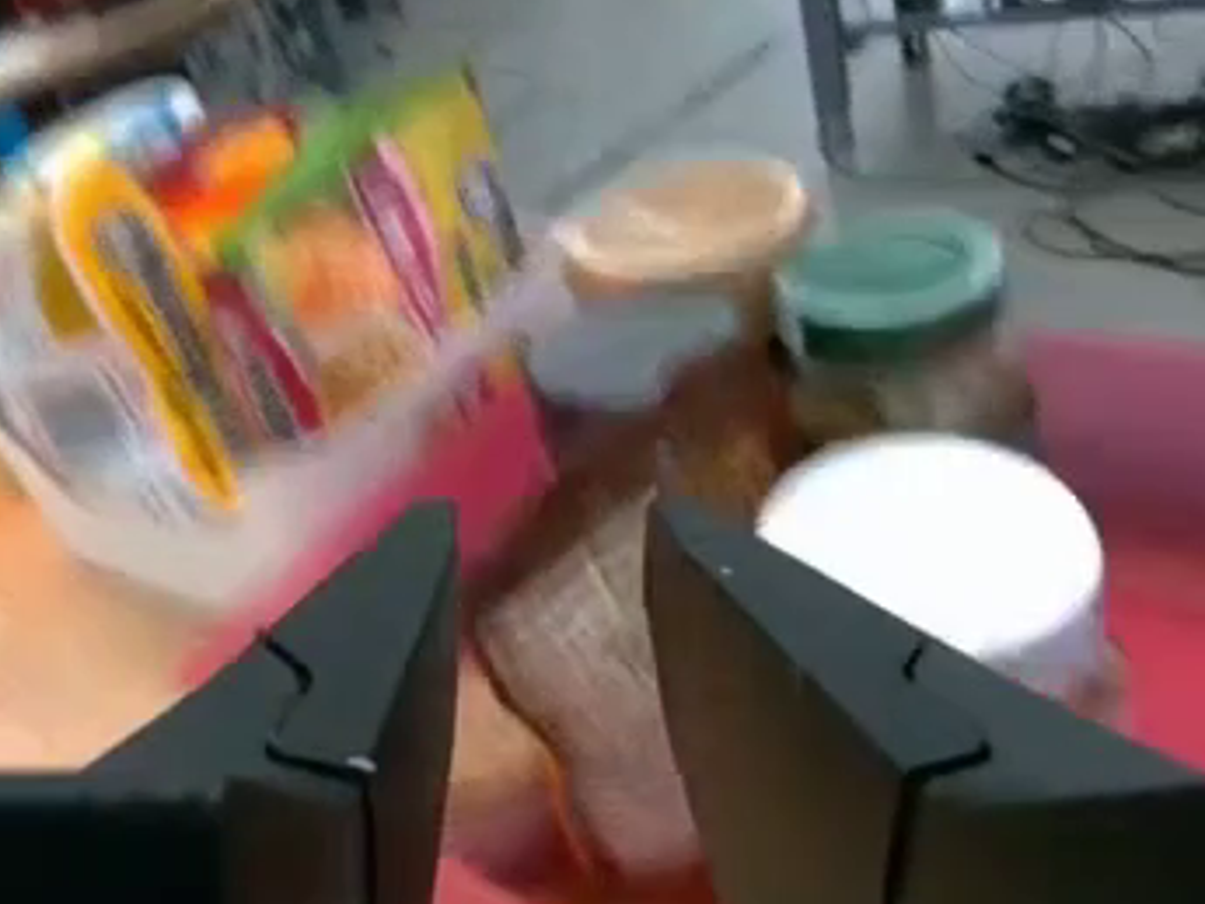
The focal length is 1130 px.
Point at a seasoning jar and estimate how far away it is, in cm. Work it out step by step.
Location: (888, 291)
Edges: (784, 328), (1000, 328)
Span in pixels = 1000 − 784 = 216 px
Real span ≈ 4.2 cm
Depth = focal length × real span / span in pixels = 1130 × 4.2 / 216 = 22.0 cm
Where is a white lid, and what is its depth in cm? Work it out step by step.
Location: (934, 518)
Edges: (809, 462), (1100, 607)
Span in pixels = √((1100 − 809)² + (607 − 462)²) = 325 px
Real span ≈ 4.3 cm
Depth = focal length × real span / span in pixels = 1130 × 4.3 / 325 = 15.0 cm
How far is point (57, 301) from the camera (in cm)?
29.9
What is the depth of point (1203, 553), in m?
0.264
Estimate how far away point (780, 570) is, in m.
0.086
